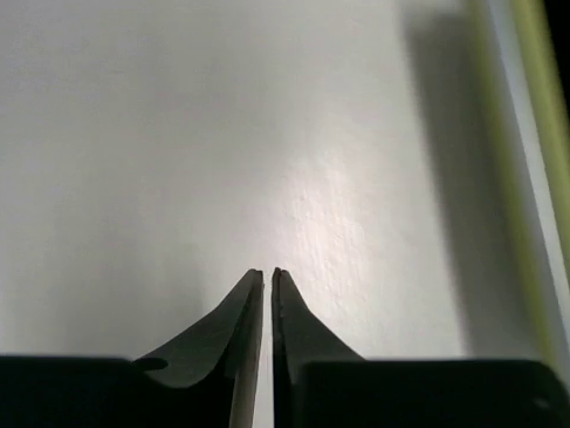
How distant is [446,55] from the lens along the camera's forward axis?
30.4cm

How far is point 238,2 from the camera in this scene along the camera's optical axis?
0.964ft

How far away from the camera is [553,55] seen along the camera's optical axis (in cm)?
28.3

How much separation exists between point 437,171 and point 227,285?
14.9 cm

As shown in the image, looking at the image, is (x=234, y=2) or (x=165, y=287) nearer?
(x=165, y=287)

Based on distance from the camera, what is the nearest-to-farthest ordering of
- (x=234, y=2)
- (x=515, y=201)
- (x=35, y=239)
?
(x=515, y=201) < (x=35, y=239) < (x=234, y=2)

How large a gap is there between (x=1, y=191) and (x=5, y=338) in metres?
0.08

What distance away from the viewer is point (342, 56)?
296mm

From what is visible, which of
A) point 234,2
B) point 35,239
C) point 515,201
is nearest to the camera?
point 515,201

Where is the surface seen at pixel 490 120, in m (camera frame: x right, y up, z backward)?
(0.128, 0.058, -0.284)

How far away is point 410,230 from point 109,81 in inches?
8.01

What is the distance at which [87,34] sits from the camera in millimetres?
280

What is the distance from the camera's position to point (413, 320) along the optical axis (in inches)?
10.84

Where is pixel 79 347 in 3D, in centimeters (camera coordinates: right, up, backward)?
(-11.5, -7.5, -25.2)

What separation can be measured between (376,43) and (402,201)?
104 millimetres

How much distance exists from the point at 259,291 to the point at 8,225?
199mm

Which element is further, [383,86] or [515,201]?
[383,86]

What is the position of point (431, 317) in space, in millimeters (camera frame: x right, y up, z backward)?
(89, -63, -277)

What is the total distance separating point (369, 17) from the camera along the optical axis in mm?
303

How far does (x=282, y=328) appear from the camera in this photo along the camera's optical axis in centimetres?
9.4

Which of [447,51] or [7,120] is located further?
[447,51]

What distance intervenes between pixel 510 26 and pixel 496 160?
9.4cm

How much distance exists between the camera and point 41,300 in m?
0.25
